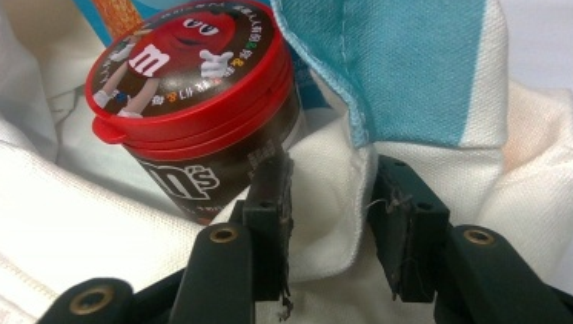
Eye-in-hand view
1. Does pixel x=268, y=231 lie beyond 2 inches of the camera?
yes
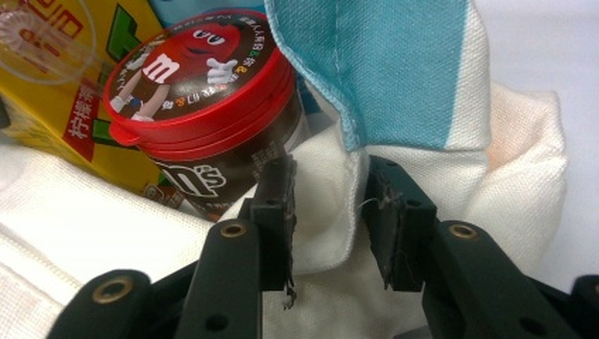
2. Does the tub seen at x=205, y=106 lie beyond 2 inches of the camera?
yes
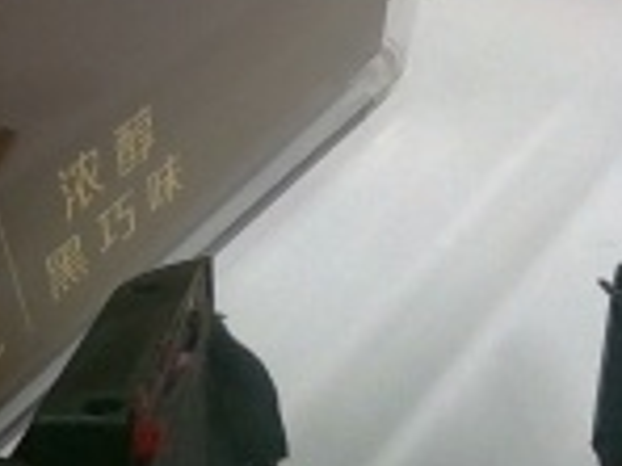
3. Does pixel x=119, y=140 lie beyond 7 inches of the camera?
no
